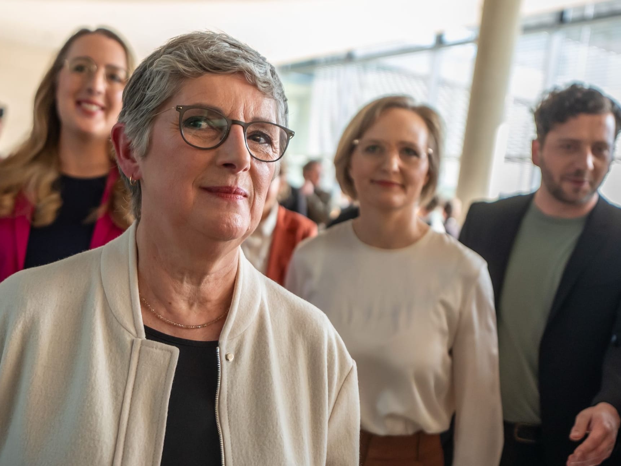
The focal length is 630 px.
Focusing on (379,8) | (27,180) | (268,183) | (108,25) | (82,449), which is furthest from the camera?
(108,25)

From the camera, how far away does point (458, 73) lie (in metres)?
10.8

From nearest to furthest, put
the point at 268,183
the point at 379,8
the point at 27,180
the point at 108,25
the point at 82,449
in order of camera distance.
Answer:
1. the point at 82,449
2. the point at 268,183
3. the point at 27,180
4. the point at 379,8
5. the point at 108,25

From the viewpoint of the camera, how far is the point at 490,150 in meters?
7.24

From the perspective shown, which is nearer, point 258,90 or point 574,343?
point 258,90

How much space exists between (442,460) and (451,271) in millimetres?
608

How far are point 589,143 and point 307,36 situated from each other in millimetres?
10677

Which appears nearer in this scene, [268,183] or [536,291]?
[268,183]

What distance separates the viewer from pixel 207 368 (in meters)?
1.33

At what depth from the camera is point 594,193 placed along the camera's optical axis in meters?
2.32

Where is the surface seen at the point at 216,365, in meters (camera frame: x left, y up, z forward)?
(0.20, -0.28, 1.34)

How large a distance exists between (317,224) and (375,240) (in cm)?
561

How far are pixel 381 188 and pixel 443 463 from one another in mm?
921

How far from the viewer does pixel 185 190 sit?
1.29 metres

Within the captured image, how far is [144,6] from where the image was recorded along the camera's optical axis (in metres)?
11.6

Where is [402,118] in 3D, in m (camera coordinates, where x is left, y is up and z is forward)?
(-0.32, 0.40, 2.22)

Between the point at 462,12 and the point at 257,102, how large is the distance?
29.4 ft

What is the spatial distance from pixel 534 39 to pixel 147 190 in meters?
9.24

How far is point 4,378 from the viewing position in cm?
121

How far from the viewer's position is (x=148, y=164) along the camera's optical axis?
1.34 metres

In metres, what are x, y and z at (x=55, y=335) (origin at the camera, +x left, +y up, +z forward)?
(0.51, -0.20, 1.25)

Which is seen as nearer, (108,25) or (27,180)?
(27,180)

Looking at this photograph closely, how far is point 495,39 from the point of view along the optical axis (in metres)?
7.05
